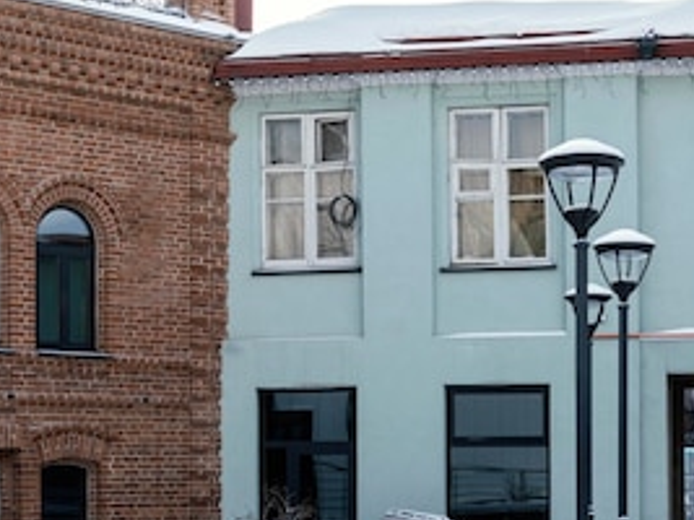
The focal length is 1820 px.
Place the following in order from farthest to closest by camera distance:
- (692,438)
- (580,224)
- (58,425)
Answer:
1. (692,438)
2. (58,425)
3. (580,224)

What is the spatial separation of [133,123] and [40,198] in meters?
1.52

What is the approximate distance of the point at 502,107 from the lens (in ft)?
70.3

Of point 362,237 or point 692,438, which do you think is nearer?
point 362,237

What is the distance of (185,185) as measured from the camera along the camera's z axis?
71.7ft

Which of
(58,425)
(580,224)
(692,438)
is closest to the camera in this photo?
(580,224)

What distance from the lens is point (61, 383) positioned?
67.5 ft

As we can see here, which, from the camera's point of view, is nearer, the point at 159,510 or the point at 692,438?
the point at 159,510

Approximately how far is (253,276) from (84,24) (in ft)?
12.0

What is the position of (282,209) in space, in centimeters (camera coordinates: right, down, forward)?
(-79, -62, 2212)

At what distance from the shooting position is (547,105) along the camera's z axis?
21325 millimetres

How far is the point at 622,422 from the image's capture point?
15.9m

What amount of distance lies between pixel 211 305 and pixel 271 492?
2360 millimetres

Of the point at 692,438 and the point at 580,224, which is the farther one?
the point at 692,438

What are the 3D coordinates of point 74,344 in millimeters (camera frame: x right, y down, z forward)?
(-3174, 982, 21092)

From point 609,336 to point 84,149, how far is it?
6408 mm

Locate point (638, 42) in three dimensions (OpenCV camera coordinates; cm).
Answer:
(331, -247, 2080)

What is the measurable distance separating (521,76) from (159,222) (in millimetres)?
4593

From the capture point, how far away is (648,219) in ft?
69.2

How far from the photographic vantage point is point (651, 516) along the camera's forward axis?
20706 millimetres

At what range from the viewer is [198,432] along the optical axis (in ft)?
71.0

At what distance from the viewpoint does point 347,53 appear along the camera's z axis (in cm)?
2147

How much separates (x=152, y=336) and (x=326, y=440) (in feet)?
7.97
